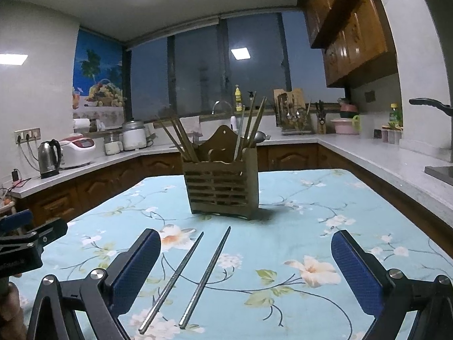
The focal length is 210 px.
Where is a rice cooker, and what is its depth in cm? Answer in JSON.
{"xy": [134, 138], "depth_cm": 181.6}
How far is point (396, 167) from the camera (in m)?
0.45
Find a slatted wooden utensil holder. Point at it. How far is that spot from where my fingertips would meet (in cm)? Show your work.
Where the fingertips would meet: pixel (246, 227), depth ≈ 12.9 cm
Slatted wooden utensil holder: pixel (223, 185), depth ≈ 39.9 cm
Ahead = object depth - fingertip depth = 39.9 - 12.9 = 27.0 cm
Right of the fingertips ≈ -4.4 cm
Down from the fingertips ≈ -0.9 cm
Straight-line distance = √(ahead² + right² + down²) = √(27.0² + (-4.4)² + (-0.9)²) = 27.4 cm
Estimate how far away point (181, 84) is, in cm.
213.0
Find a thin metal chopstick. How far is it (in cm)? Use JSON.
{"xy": [154, 309], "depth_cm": 17.3}
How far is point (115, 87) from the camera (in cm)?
200.2
